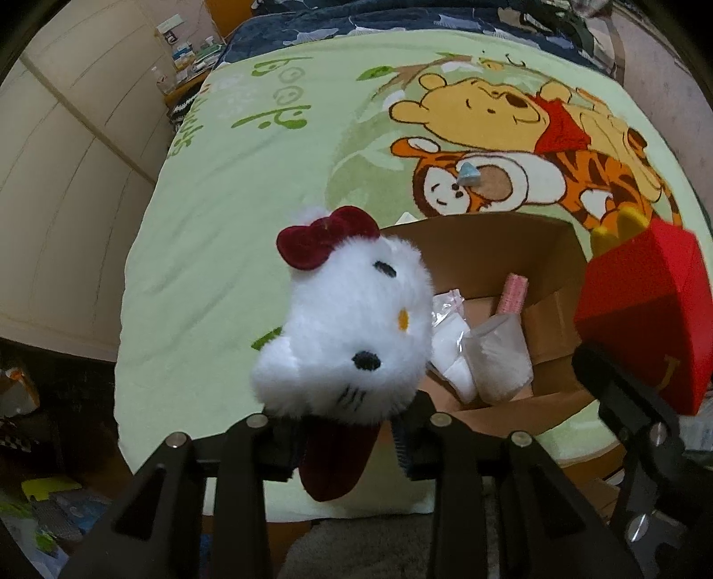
how far is the white cat plush from the camera along each axis (x right, y down, z forward)? give three numbers in mm.
(0, 15, 74)
